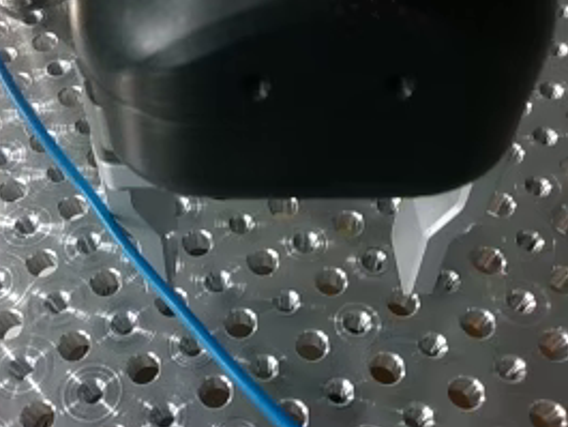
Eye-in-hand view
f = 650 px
Input: What depth would a depth sensor at the camera report for the point at x=532, y=312?
A) 334 mm B) 180 mm
Output: B) 180 mm
Input: What's the spatial distance between the point at x=106, y=340 and the point at x=142, y=423?
A) 25 mm B) 9 mm C) 15 mm D) 5 mm
Output: A) 25 mm
Input: Range to the point at x=142, y=423?
A) 160 mm B) 228 mm C) 325 mm
Output: A) 160 mm
